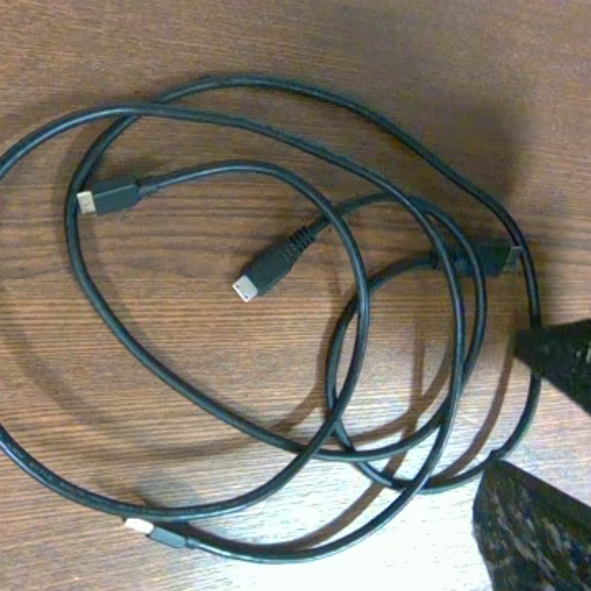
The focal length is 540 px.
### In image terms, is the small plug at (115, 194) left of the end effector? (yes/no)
Yes.

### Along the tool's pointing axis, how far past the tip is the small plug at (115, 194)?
Approx. 15.0 cm.

